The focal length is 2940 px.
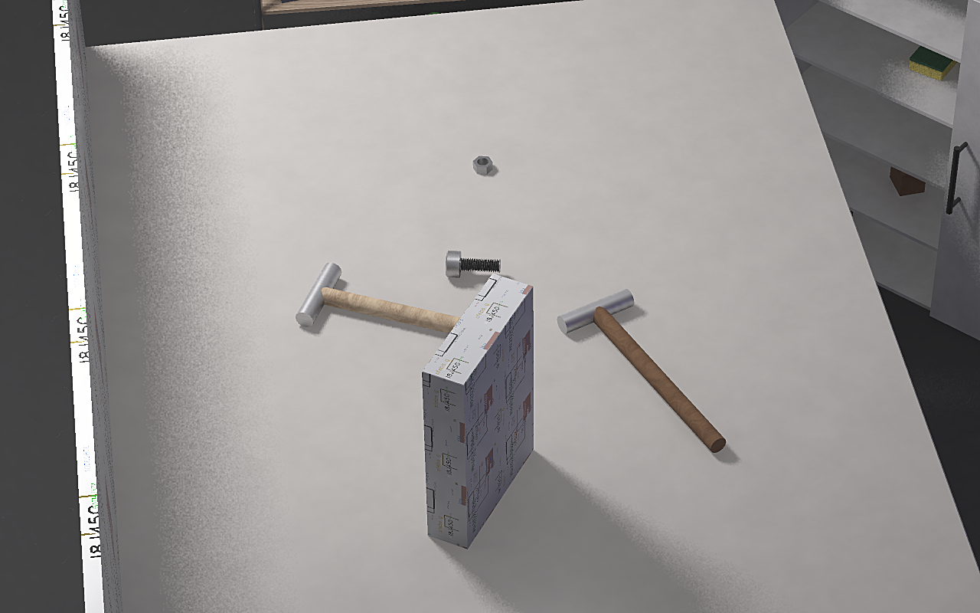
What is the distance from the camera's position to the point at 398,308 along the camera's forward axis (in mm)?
4088

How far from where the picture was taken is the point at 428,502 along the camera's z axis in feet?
12.332

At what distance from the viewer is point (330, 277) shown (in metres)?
4.138

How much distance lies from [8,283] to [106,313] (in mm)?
1281

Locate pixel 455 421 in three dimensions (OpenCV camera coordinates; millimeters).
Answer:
(-42, 142, 3636)

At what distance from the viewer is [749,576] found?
374.4 cm

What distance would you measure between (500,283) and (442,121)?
759 millimetres

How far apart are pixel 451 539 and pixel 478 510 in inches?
2.02

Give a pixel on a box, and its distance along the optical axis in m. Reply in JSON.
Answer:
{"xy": [478, 410], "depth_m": 3.665}

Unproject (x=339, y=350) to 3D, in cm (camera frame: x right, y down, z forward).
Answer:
(-20.8, 6.1, 406.3)

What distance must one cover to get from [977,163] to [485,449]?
1.560 meters

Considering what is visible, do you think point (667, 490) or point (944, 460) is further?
point (944, 460)

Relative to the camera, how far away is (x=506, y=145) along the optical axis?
439.0 centimetres

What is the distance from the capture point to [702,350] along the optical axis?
13.305 feet

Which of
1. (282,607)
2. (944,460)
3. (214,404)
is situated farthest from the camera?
(944,460)

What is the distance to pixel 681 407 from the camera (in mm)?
3941

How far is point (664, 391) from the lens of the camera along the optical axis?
3.967 m

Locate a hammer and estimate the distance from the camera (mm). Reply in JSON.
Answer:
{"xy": [641, 361], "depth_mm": 4006}

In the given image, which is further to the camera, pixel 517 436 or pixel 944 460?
pixel 944 460
